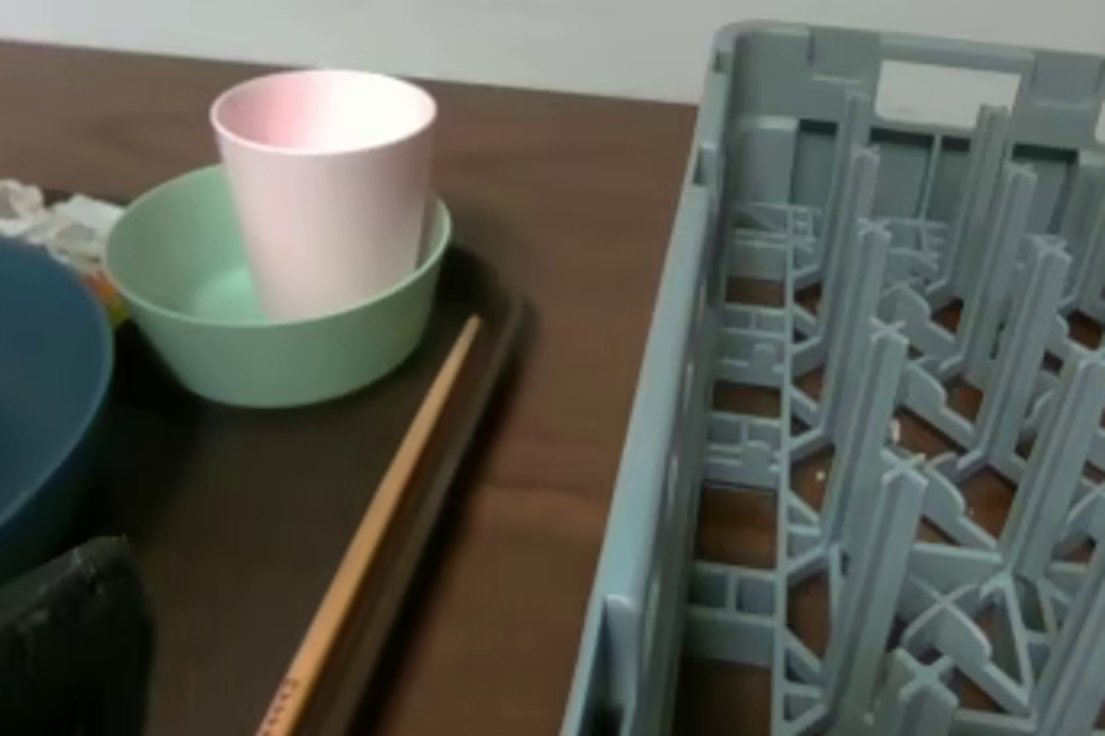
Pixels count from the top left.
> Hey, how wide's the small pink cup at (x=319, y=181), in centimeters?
Something like 6.6 centimeters.
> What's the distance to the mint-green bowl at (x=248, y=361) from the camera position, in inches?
Somewhere near 13.2 inches.
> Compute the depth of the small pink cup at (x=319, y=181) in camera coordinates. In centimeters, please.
The camera is 33.7 centimeters from the small pink cup at (x=319, y=181).
